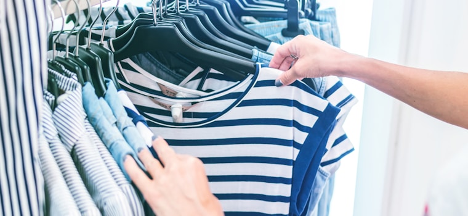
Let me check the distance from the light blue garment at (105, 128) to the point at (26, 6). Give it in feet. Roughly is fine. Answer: 1
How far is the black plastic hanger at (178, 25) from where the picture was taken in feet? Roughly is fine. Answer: 5
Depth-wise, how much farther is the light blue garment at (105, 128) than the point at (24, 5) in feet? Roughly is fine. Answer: 1
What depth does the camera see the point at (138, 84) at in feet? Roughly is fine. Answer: 5
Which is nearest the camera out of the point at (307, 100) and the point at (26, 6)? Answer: point at (26, 6)
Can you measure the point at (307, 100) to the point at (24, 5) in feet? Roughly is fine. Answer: 2
